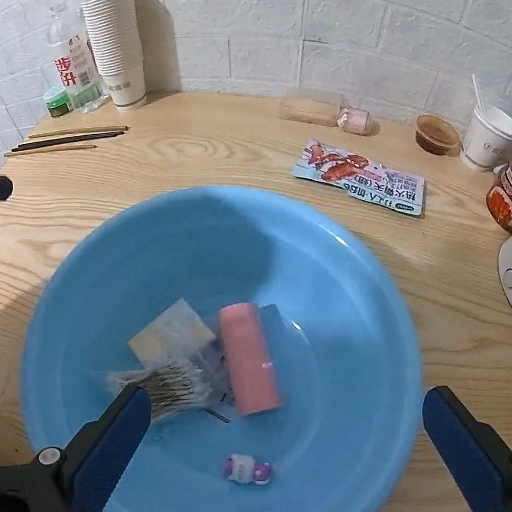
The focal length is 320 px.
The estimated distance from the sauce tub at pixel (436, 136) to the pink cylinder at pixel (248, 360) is 37.4 cm.
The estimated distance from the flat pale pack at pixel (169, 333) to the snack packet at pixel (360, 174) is 26.3 cm.
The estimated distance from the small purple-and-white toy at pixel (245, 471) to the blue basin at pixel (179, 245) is 18.1 cm.
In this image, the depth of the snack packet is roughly 34.5 cm.
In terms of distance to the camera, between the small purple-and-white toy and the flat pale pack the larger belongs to the flat pale pack.
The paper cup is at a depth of 32.4 cm.
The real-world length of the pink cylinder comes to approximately 8.4 cm.
